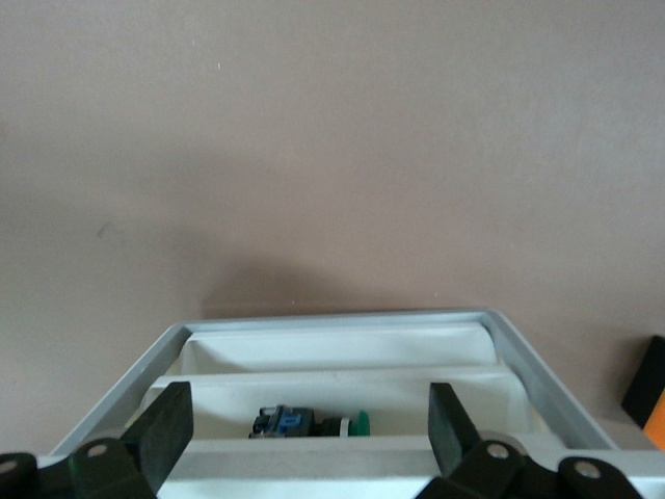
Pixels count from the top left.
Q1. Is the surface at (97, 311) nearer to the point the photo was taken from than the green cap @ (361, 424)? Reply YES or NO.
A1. NO

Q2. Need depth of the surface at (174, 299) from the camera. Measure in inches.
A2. Approximately 14.4 inches

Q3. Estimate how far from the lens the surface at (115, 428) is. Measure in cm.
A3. Approximately 24.0 centimeters

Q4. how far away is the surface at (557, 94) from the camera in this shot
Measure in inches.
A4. Approximately 11.5 inches

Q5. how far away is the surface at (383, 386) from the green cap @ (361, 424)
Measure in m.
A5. Approximately 0.029 meters

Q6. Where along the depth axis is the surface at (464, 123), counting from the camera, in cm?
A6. Approximately 30.4 centimeters

